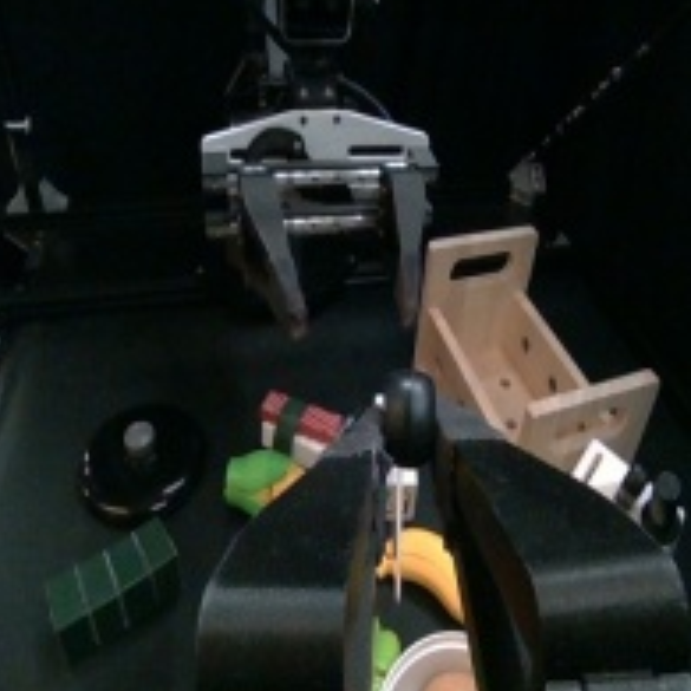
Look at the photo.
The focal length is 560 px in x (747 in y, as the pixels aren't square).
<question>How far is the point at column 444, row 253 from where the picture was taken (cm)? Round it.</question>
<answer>57cm</answer>
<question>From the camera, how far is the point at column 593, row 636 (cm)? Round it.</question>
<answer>7cm</answer>
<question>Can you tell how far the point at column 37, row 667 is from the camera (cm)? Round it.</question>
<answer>43cm</answer>
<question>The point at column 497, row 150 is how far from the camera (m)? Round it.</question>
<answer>0.87m</answer>
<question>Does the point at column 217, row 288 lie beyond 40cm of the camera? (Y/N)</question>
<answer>Y</answer>
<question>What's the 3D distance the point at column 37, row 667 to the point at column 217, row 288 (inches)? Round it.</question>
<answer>16in</answer>
